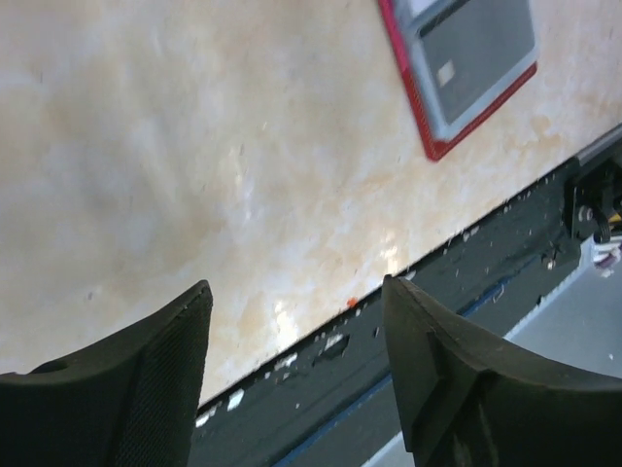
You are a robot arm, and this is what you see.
Question: Along the approach direction, how far must the gripper still advance to reach the red cover at column 437, row 146? No need to be exact.
Answer: 0.11 m

Question: To get my fingers lined up with the red cover at column 437, row 146, which way and how far do I move sideways? No need to be exact.
Answer: 0.08 m right

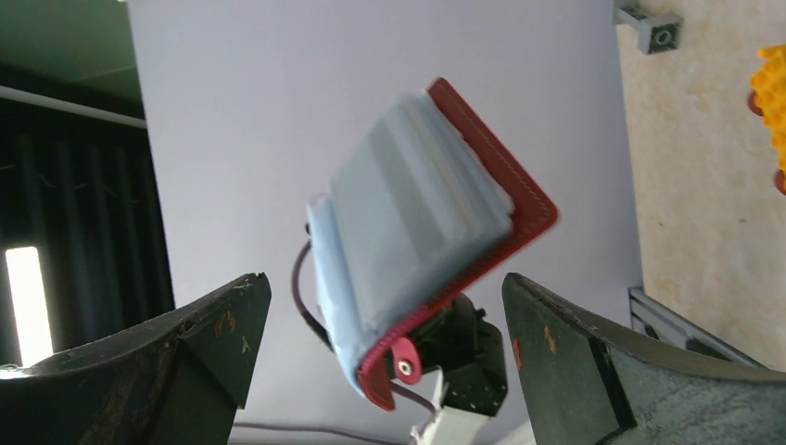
Question: To get my fingers lined up with the card holder at column 536, row 215, which way and how far do I move sideways? No need to be exact.
Answer: 0.05 m right

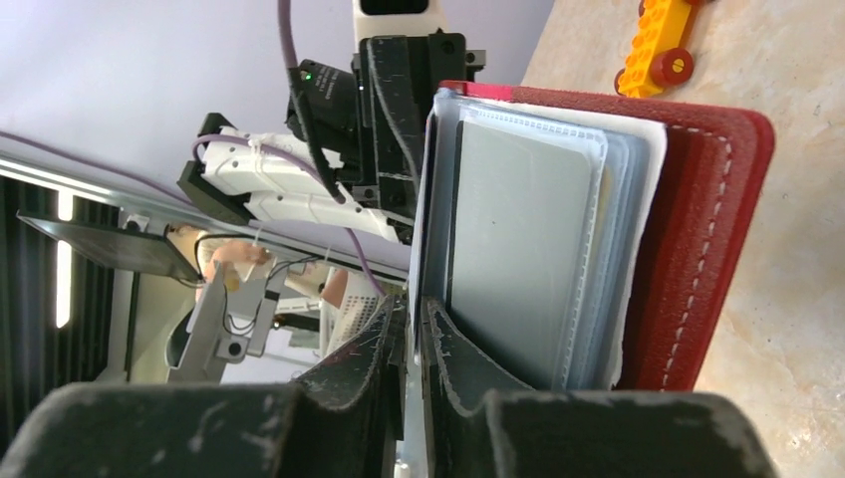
Question: To get my fingers lined up with the red cover at column 719, row 149, which way and how far do I move sideways? No need to be exact.
Answer: 0.06 m right

